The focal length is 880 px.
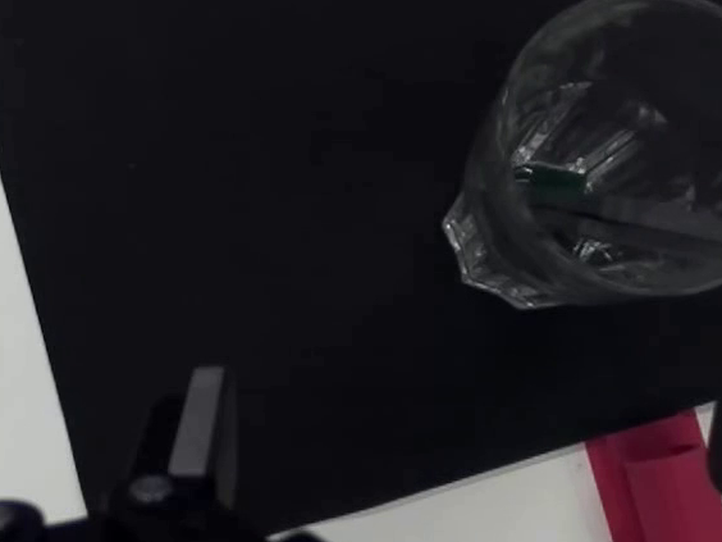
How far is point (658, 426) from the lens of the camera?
0.338 meters

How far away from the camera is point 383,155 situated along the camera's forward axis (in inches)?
13.53

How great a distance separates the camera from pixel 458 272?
1.112 ft

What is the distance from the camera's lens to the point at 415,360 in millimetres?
332

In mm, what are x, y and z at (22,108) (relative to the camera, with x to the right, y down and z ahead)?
(-132, -63, 333)

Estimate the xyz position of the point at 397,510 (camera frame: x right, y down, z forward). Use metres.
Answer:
(0.013, 0.089, 0.325)

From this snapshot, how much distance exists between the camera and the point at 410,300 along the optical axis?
335 millimetres

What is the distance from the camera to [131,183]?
0.333 metres

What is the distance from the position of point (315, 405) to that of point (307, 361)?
17 mm

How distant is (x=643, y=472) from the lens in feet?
1.070

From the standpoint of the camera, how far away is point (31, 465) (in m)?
0.314

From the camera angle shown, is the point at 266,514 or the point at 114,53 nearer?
the point at 266,514

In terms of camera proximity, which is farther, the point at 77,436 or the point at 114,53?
the point at 114,53

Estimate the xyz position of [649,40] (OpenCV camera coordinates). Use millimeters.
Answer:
(75, -60, 236)

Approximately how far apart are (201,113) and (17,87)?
7.2 cm

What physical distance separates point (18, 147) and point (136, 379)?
0.101 metres

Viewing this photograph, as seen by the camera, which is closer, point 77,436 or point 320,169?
point 77,436

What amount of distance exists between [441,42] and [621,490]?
7.29 inches

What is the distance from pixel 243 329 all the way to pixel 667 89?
0.167m

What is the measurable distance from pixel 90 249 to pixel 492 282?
0.495 ft

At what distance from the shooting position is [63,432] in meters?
0.317
